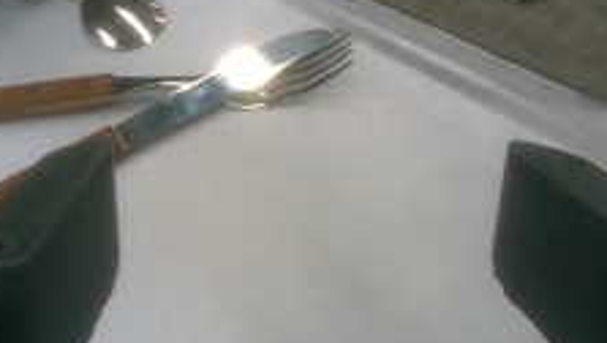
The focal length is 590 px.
How much is the distance from the spot at pixel (235,194) to the spoon at (118,12)? Answer in millimetres. Reply in plain English. Answer: The segment joining the spot at pixel (235,194) and the spoon at (118,12) has a length of 137 millimetres.
Please report the distance between the lens and the spoon at (118,12). Answer in millimetres. Reply in plain English. Answer: In camera coordinates, the spoon at (118,12) has a depth of 294 millimetres.
Checking: how far is the spot at pixel (572,129) from my camera right now? Answer in millimetres. Reply in plain English. Answer: In this image, the depth of the spot at pixel (572,129) is roughly 219 millimetres.
The spot at pixel (600,336) or the spot at pixel (235,194): which one is nearer the camera? Reply in plain English. Answer: Of the spot at pixel (600,336) and the spot at pixel (235,194), the lower depth value goes to the spot at pixel (600,336).
Depth-wise, which is further back, the spot at pixel (83,102) or the spot at pixel (156,319)? Reply in plain English. Answer: Of the spot at pixel (83,102) and the spot at pixel (156,319), the one sitting further away is the spot at pixel (83,102).
Determine the distance from the spot at pixel (83,102) to the spot at pixel (17,208). Answer in millimetres. Reply in plain English. Answer: The spot at pixel (17,208) lies at a distance from the spot at pixel (83,102) of about 186 millimetres.
Tell me which of the spot at pixel (347,36) and the spot at pixel (17,208) sits nearer to the lens. Reply in plain English. Answer: Between the spot at pixel (347,36) and the spot at pixel (17,208), the one that comes first in depth is the spot at pixel (17,208).
